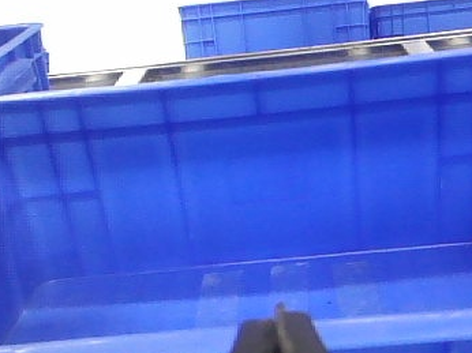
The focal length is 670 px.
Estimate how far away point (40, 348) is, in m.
0.22
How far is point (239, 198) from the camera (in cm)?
53.4
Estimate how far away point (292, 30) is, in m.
1.58
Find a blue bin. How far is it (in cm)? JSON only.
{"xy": [332, 15], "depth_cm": 156.7}
